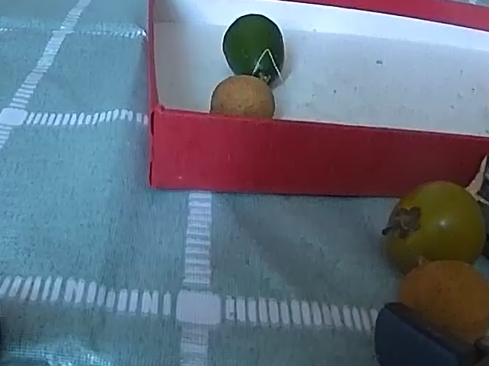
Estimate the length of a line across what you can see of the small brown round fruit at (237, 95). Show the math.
Physical size: about 2.5 cm
Endpoints: (212, 93), (273, 98)
Size in pixels = sqrt((273 - 212)^2 + (98 - 93)^2) = 61 px
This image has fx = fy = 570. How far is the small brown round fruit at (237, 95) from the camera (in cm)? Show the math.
Depth = focal length * physical size / size in pixels = 570 * 2.5 / 61 = 23.4 cm
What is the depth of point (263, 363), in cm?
14.9
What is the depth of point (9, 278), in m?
0.166
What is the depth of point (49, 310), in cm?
15.7
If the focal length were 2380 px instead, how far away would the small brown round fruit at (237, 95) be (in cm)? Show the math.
Depth = focal length * physical size / size in pixels = 2380 * 2.5 / 61 = 97.5 cm
